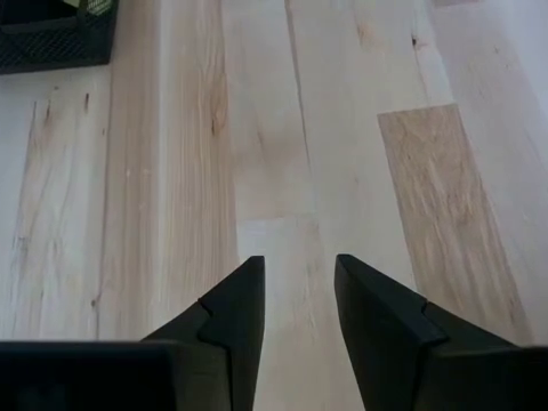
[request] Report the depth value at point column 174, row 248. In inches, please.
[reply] Roughly 7.9 inches.
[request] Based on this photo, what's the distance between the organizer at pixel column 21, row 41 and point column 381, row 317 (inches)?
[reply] I get 10.8 inches.
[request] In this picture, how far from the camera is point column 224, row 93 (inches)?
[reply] About 9.2 inches from the camera.
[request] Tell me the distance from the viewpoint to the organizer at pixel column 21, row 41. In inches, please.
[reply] Roughly 9.1 inches.
